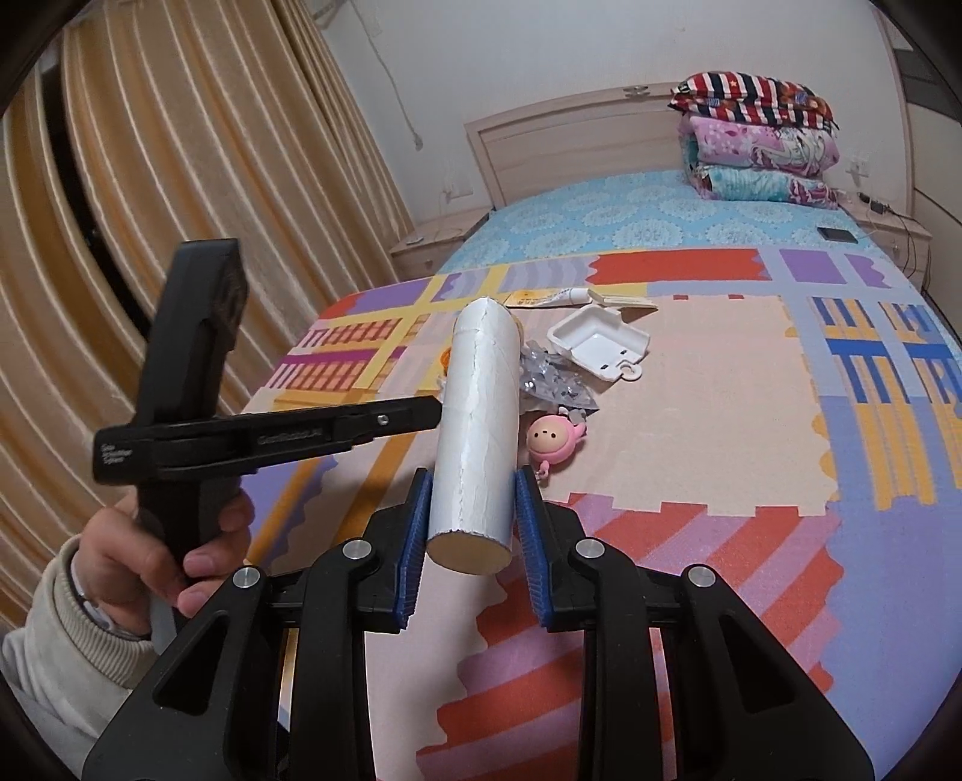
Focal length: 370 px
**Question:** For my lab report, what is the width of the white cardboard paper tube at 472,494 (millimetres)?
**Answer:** My estimate is 25 mm.

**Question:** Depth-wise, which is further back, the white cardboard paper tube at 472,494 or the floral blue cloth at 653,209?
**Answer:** The floral blue cloth, by depth.

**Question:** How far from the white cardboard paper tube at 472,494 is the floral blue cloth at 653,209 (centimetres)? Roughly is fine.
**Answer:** Straight line: 110 cm.

